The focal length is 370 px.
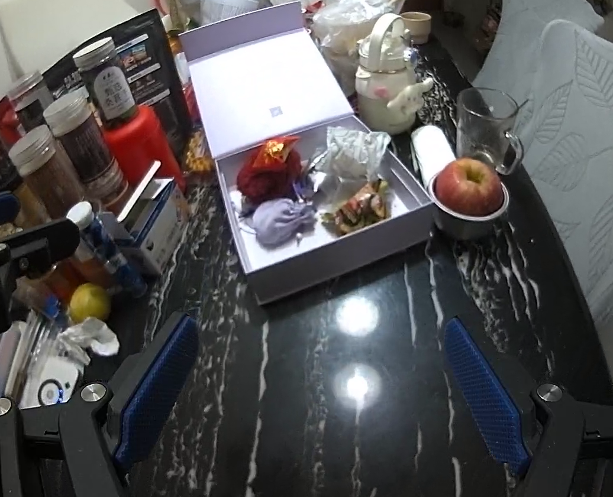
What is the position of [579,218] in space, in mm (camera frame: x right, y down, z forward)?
(421, -36, 448)

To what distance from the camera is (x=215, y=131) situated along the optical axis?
0.515m

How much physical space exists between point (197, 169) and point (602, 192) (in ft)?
2.080

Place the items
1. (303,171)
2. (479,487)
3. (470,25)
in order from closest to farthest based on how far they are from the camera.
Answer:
1. (479,487)
2. (303,171)
3. (470,25)

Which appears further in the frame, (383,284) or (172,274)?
(172,274)

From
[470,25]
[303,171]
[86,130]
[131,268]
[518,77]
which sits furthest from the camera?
[470,25]

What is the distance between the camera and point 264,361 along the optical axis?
36.3 cm

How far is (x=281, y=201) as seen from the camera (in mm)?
452

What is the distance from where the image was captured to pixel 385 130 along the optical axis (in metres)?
0.551

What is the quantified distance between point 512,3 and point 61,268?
3.941ft

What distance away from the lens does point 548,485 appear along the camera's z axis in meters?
0.050

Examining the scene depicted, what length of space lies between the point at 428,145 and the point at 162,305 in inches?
16.71

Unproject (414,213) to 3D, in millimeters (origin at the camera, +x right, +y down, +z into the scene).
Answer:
(118, -37, 386)

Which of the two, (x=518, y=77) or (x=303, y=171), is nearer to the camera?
(x=303, y=171)

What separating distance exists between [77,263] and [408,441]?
422 mm

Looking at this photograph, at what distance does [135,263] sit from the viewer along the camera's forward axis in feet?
1.428

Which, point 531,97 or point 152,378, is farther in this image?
point 531,97

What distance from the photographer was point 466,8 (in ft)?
8.897

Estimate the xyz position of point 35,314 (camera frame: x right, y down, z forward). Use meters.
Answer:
(-0.386, 0.104, 0.411)

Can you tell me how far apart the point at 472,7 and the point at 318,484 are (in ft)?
12.211

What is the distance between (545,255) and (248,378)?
0.371 m

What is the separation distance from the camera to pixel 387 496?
0.257 meters

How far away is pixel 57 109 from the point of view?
0.328 m
